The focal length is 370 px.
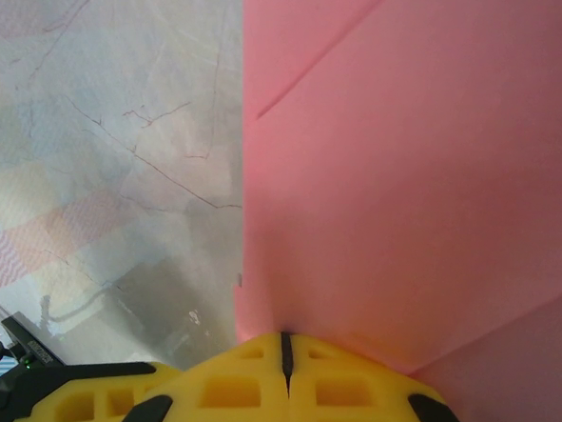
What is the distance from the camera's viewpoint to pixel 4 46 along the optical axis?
11.8cm

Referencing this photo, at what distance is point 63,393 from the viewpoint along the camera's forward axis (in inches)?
4.33

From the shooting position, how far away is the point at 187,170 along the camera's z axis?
8.8 centimetres

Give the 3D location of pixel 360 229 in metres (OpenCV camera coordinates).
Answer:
(0.014, 0.003, 0.064)

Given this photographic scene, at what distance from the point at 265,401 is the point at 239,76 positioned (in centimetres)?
5.6

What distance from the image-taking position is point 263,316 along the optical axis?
0.09m

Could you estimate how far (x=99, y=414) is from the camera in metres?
0.11

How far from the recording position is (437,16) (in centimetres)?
4.3

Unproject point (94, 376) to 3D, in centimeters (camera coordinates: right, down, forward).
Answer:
(-5.9, 5.3, 11.8)

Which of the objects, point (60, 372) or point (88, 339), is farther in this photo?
point (88, 339)

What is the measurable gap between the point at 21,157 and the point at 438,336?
17.0cm

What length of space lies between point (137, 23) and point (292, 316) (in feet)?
0.23

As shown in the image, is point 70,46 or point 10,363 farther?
point 10,363

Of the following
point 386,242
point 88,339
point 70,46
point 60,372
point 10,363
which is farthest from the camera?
point 10,363

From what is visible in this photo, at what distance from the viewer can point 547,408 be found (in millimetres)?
57

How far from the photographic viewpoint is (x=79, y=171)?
0.13m

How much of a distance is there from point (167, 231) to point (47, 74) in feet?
0.19

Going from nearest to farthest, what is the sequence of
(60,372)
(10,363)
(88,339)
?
1. (60,372)
2. (88,339)
3. (10,363)

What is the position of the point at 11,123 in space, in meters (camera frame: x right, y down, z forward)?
(-0.104, -0.034, 0.144)

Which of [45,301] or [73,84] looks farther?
[45,301]

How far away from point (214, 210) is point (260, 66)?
3.7 centimetres

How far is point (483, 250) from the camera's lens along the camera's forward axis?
53mm

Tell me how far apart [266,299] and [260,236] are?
18 millimetres
